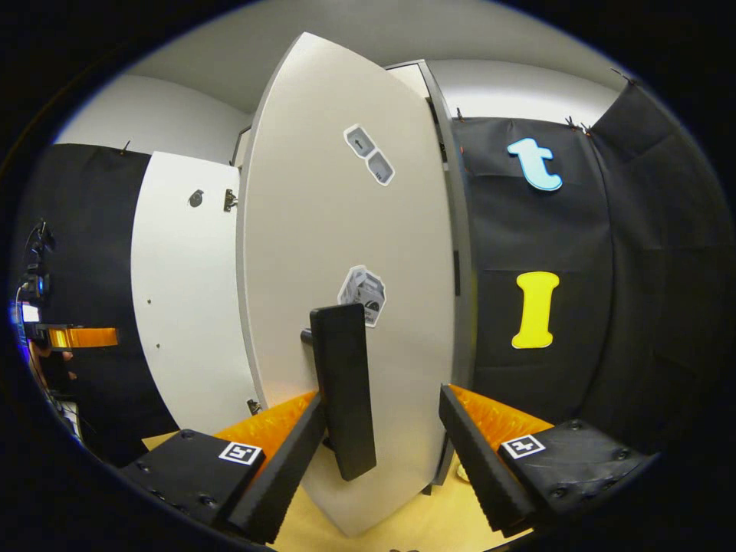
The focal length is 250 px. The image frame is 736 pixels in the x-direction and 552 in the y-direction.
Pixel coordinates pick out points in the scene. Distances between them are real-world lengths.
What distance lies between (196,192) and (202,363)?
42.6 cm

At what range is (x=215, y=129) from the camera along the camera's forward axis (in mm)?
1306

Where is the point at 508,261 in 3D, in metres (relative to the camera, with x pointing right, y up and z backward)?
(0.497, 0.063, -0.762)

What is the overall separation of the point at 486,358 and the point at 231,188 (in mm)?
1018

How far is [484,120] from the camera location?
2.555 feet

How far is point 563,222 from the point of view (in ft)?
2.17

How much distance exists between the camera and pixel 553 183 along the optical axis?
66.6 centimetres

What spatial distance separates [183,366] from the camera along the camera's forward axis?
0.37m

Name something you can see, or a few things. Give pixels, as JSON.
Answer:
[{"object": "black door handle", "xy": [341, 387]}]

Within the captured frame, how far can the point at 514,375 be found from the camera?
733mm

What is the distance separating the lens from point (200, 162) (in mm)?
409

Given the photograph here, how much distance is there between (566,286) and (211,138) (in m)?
2.38

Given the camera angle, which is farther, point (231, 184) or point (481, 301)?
point (481, 301)

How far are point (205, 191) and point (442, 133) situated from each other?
0.50 metres

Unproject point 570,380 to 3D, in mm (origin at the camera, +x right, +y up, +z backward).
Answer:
(793, -462, -622)

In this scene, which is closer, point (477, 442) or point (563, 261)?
point (477, 442)

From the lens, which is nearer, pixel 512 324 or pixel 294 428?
pixel 294 428

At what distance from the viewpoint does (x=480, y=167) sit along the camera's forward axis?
0.80 m
